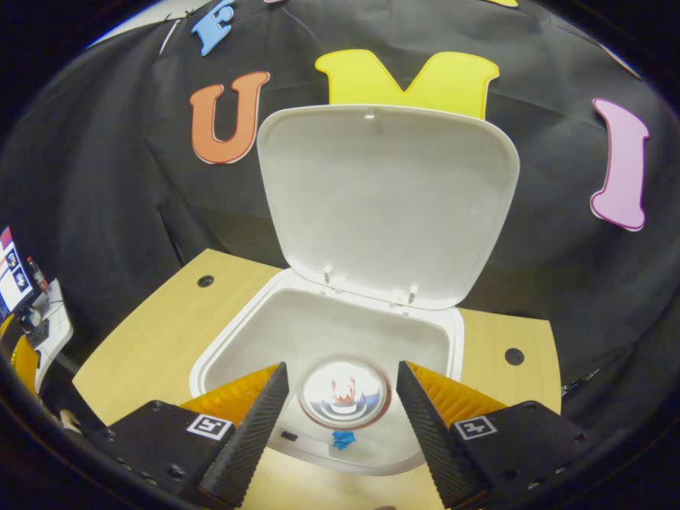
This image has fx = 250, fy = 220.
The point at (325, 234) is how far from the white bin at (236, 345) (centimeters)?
Around 13.8 centimeters
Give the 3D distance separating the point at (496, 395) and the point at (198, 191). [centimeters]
Around 99.2 centimeters
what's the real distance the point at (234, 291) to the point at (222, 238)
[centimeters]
Around 23.3 centimeters
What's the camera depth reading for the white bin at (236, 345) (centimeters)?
Around 19.3 centimeters
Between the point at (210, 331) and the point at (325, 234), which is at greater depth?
The point at (210, 331)
